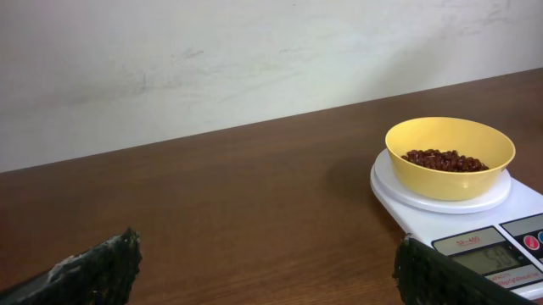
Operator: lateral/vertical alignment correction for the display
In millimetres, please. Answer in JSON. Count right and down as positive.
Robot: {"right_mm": 198, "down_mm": 124}
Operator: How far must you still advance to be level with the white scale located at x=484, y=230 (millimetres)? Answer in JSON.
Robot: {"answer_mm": 138}
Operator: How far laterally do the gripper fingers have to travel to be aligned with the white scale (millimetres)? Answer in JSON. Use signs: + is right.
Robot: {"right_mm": 210}
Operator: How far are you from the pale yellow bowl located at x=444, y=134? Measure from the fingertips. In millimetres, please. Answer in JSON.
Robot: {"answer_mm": 344}
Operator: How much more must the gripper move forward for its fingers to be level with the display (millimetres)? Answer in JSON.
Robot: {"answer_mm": 109}
